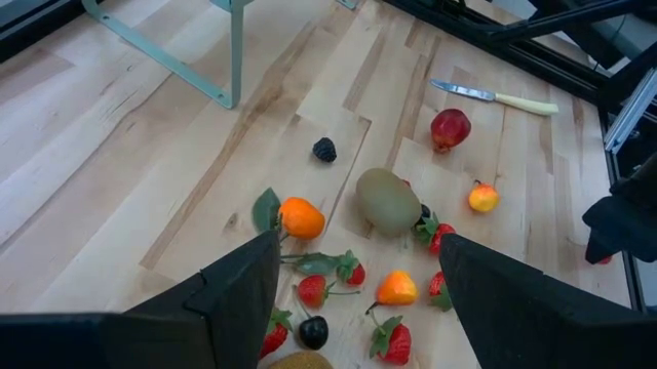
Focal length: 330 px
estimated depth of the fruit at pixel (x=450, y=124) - 0.403 m
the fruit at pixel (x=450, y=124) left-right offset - right by 0.133 m
